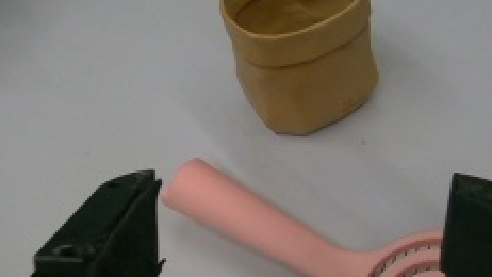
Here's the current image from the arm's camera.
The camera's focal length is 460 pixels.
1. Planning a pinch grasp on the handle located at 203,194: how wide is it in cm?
approx. 2.4 centimetres
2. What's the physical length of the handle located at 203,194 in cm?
approx. 8.9 centimetres
